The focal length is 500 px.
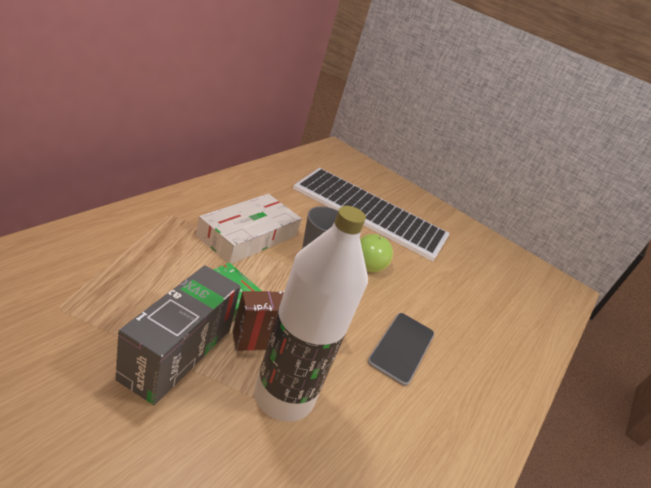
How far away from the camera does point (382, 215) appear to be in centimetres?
114.5

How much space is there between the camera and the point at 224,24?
1067 mm

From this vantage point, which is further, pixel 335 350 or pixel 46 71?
pixel 46 71

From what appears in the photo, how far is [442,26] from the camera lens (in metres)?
1.18

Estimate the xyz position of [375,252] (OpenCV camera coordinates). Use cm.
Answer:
(9.4, 1.6, 94.5)

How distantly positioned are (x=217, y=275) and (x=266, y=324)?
0.10 m

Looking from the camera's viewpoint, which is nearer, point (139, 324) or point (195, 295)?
point (139, 324)

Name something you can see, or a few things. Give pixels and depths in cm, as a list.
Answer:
- phone (401,349): 83.0 cm
- bottle (312,319): 56.0 cm
- box (247,228): 91.4 cm

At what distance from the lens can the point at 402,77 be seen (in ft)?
4.21

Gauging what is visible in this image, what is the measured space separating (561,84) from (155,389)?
99.7 centimetres

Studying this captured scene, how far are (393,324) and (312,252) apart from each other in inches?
14.80

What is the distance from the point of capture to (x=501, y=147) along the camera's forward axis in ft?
3.92

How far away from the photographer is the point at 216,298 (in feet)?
2.23

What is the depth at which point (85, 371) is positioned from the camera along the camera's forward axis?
0.65 metres

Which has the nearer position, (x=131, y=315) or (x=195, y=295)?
(x=195, y=295)

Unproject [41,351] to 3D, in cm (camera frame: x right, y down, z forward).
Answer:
(-36.8, 14.0, 65.2)

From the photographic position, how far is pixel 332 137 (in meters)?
1.46

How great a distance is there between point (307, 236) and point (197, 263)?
0.20m
